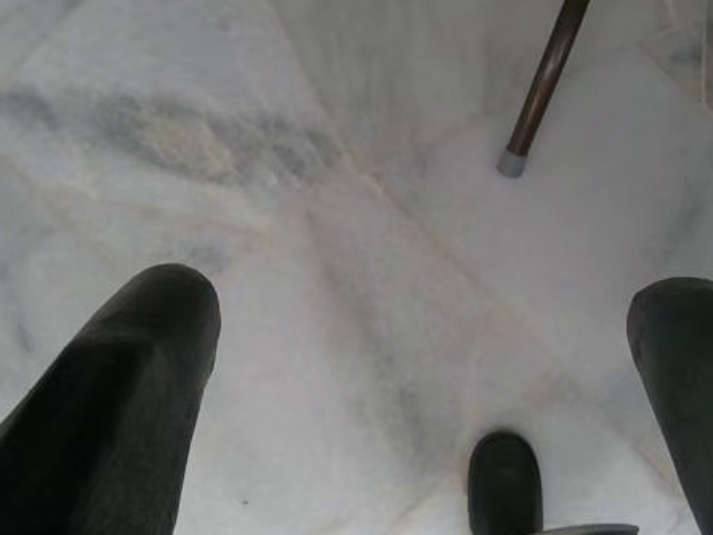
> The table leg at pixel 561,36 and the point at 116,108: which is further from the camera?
The point at 116,108.
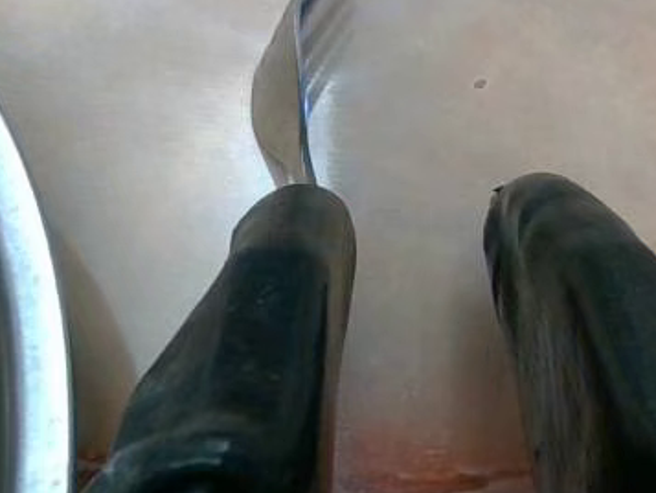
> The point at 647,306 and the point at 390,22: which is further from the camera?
The point at 390,22.
